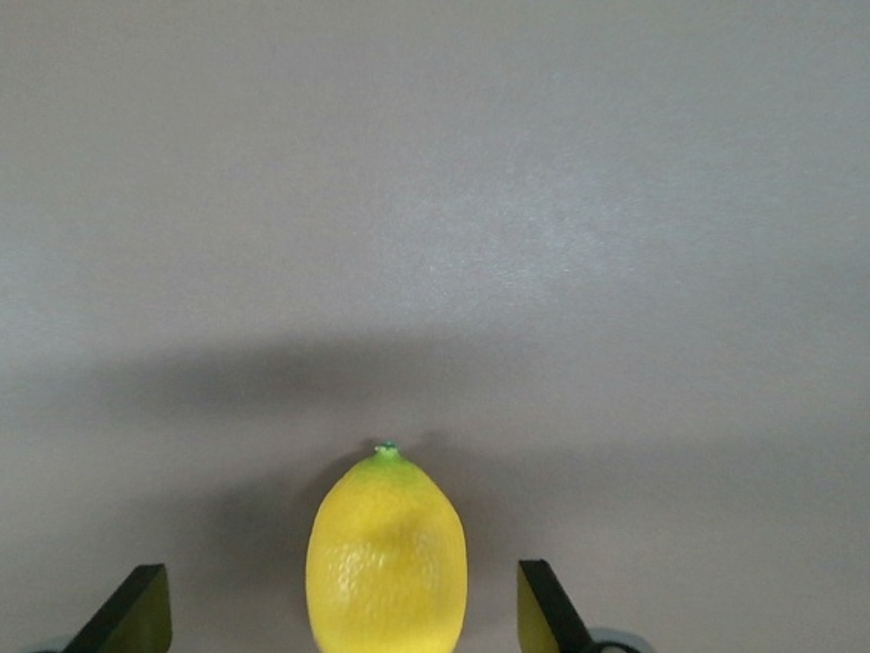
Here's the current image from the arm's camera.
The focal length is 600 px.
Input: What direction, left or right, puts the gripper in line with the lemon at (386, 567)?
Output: right
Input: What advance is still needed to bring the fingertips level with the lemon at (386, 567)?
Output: ~35 millimetres
